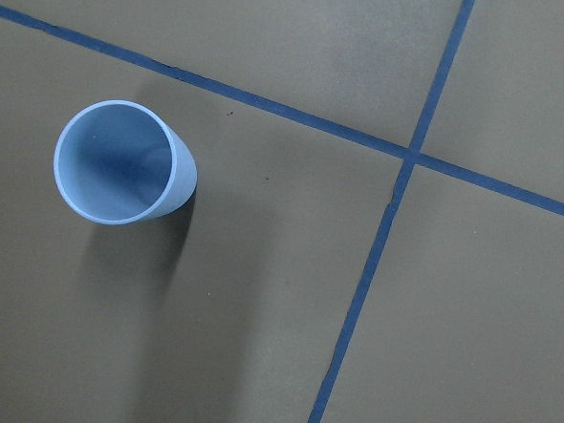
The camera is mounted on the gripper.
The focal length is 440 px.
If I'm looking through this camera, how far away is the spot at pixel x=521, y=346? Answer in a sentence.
The depth is 14.5 in.
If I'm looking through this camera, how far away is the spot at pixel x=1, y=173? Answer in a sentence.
The depth is 15.5 in.
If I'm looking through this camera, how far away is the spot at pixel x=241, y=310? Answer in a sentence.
The depth is 15.0 in.
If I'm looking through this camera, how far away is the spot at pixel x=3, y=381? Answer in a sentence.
The depth is 15.3 in.
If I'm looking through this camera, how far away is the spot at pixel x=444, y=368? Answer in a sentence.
The depth is 14.6 in.
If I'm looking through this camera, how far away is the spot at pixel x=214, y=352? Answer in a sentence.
The depth is 15.0 in.
